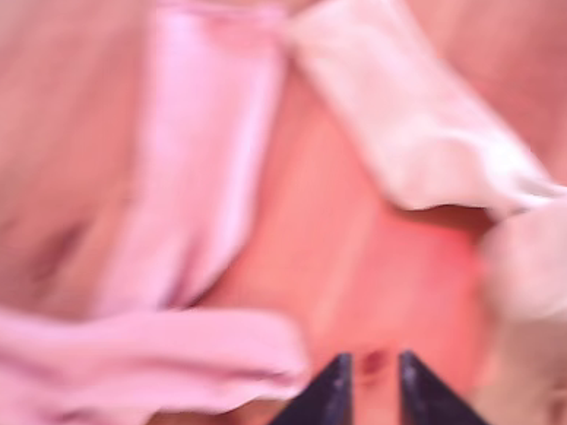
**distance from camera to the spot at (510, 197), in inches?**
I'd say 12.6 in.

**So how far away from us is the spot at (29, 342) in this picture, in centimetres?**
Somewhere near 33.6 cm.

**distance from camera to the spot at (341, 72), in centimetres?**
Somewhere near 39.3 cm.

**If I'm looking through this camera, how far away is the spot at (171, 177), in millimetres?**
Around 385 mm.

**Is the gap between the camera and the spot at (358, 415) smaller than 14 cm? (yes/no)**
No.

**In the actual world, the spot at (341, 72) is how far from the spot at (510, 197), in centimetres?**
The distance is about 13.1 cm.

